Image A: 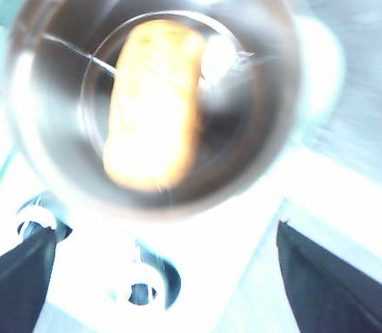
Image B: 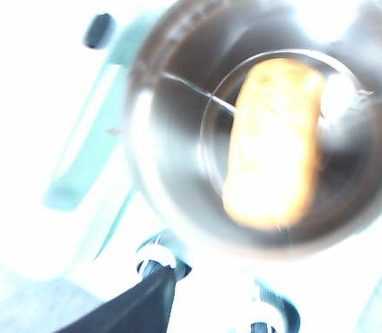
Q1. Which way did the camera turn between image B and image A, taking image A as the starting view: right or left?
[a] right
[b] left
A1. [b]

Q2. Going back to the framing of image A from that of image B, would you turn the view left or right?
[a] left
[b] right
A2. [b]

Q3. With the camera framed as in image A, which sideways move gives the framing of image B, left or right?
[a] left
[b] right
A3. [a]

